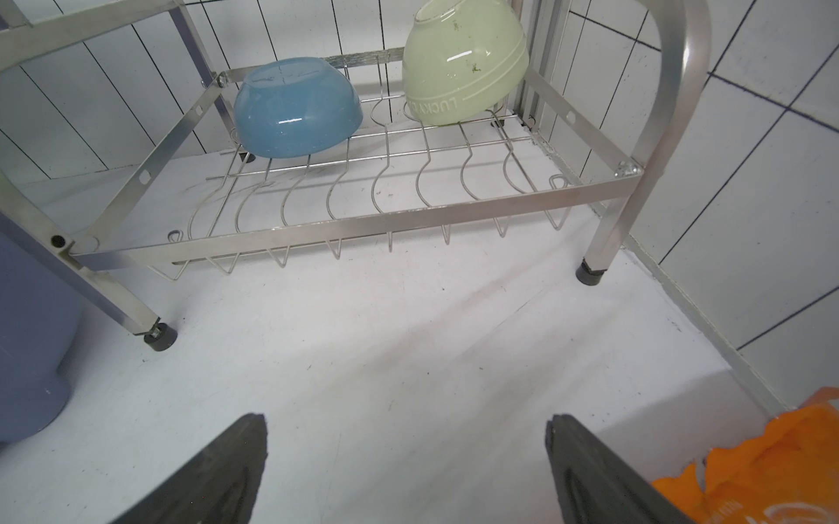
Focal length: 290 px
* **the green bowl at (463,63) z distance from camera:** 22.2 centimetres.
* **the blue bowl at (297,108) distance to camera:** 23.3 centimetres.
* **the blue bowl at (297,108) width, estimated:** 10.5 centimetres.
